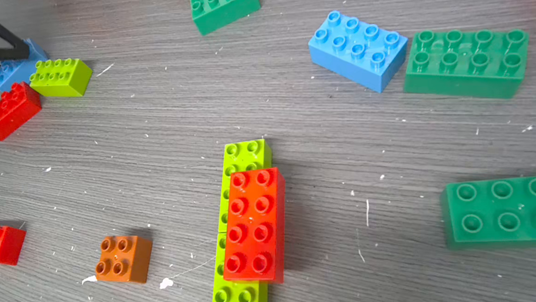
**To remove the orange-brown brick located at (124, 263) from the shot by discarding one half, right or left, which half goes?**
left

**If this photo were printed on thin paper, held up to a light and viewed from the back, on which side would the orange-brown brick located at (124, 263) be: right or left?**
right

